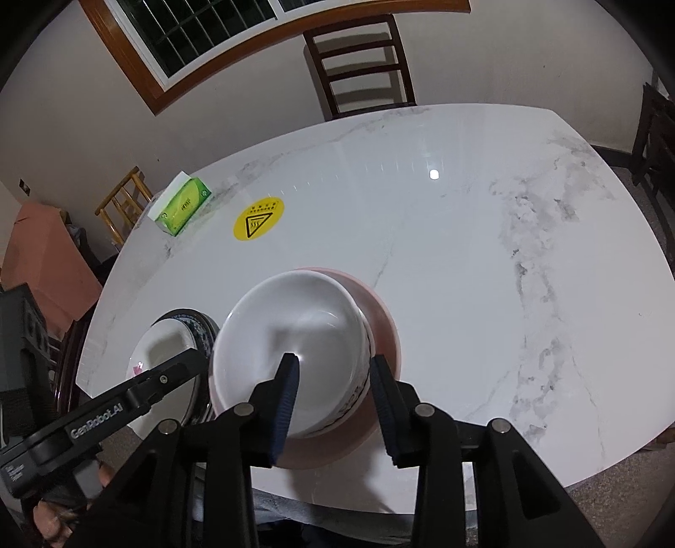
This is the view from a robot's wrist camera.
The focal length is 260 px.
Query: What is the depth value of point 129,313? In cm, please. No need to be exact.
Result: The camera is 42 centimetres from point 129,313.
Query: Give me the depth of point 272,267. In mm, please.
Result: It's roughly 337 millimetres from the lens.
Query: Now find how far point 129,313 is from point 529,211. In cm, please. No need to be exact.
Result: Estimated: 72 centimetres.
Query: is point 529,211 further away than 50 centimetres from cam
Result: No.
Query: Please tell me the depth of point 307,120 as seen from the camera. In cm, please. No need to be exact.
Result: Close to 101 centimetres.
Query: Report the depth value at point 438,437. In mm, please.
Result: It's roughly 61 millimetres from the lens.
